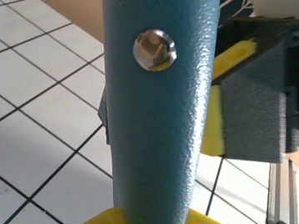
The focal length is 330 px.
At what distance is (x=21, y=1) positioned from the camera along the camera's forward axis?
0.654m

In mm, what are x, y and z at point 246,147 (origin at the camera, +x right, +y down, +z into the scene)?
(44, 16, 152)

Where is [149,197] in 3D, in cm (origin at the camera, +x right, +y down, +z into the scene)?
(0.0, 1.6, 6.1)

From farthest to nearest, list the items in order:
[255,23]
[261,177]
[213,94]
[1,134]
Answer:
[261,177], [1,134], [255,23], [213,94]

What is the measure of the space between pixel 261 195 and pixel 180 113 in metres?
0.575

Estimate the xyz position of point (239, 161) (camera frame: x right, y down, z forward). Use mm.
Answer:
(168, 92, 621)

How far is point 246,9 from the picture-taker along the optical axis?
0.630 metres

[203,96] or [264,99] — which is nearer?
[203,96]

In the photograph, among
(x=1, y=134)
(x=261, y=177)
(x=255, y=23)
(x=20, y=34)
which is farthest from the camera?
(x=261, y=177)

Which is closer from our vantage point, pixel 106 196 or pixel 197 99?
pixel 197 99

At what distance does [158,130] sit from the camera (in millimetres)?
55

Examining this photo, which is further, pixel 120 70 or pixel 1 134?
pixel 1 134

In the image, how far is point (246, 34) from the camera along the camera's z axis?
0.193 meters

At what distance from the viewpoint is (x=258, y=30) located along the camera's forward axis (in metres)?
0.174

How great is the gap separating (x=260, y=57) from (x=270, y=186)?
523mm

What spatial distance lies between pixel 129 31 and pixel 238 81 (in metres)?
0.100

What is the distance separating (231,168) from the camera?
59.2 cm

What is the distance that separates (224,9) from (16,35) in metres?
0.388

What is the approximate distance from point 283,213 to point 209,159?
154 millimetres

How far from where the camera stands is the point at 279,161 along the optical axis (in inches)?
6.30

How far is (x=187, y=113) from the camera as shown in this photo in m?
0.055

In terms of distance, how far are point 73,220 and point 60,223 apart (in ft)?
0.049

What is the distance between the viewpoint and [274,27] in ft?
0.530
